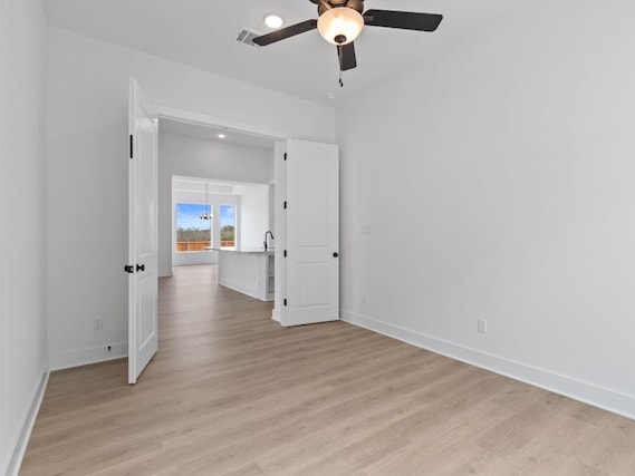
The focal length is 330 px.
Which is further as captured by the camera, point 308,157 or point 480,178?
point 308,157

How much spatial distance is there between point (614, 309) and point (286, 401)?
241 centimetres

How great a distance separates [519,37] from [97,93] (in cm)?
386

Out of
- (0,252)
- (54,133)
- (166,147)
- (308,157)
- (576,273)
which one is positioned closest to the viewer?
(0,252)

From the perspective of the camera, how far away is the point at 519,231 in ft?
9.27

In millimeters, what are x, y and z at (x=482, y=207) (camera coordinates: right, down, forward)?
(1541, -281, 3092)

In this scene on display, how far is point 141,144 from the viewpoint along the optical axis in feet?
9.29

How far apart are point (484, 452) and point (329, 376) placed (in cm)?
129

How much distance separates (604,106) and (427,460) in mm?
2646

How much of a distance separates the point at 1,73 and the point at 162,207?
23.2 ft

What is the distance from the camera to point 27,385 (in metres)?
2.09

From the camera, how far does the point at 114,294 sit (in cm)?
326

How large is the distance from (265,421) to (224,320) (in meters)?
2.67

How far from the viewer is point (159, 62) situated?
3545mm

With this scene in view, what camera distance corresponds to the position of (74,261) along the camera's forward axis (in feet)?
10.1

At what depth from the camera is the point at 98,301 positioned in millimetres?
3182

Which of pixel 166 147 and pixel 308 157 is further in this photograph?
pixel 166 147

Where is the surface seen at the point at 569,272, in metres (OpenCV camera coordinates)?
(1.93, 0.27, 2.54)

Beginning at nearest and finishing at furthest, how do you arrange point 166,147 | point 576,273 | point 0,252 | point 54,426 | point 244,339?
point 0,252
point 54,426
point 576,273
point 244,339
point 166,147

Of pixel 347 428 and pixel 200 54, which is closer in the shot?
pixel 347 428

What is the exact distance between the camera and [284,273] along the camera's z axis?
446 cm

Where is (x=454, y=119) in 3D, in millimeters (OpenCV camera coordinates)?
(1379, -1191, 3330)

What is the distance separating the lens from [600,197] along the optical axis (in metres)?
2.37
